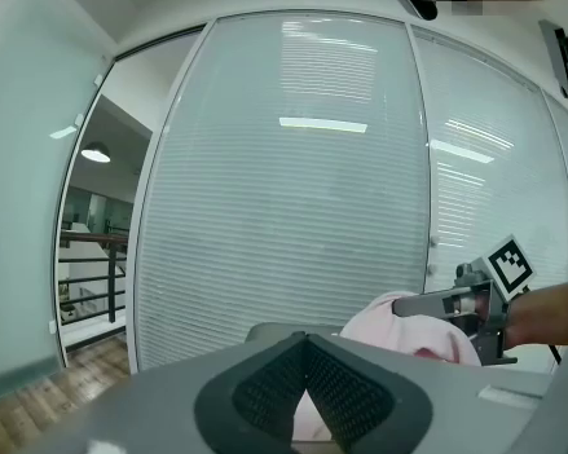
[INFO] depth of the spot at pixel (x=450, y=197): 59.1 centimetres
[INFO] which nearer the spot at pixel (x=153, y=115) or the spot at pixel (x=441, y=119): the spot at pixel (x=441, y=119)
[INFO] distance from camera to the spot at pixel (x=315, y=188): 67.8 centimetres
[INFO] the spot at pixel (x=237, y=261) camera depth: 68.3 centimetres
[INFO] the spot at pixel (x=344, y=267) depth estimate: 62.9 centimetres
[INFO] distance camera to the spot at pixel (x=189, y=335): 67.6 centimetres
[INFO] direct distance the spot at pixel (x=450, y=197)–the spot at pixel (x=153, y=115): 278.7 centimetres
